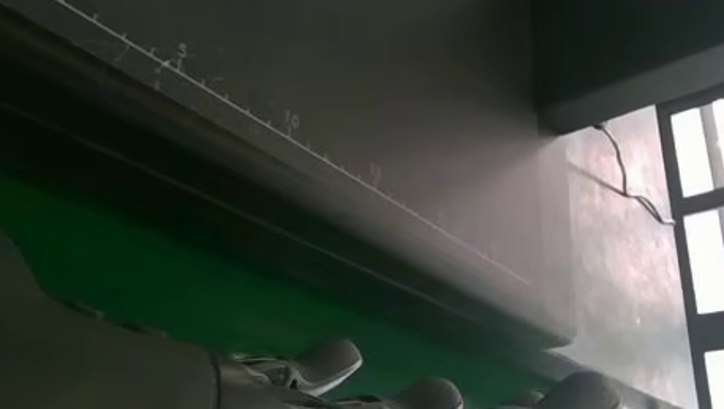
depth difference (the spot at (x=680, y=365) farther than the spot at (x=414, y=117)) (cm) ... 27.9
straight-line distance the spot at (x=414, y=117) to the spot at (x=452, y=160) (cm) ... 3.0
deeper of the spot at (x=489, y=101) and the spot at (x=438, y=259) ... spot at (x=489, y=101)
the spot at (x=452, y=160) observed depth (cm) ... 31.5
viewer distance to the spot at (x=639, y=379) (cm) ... 49.7
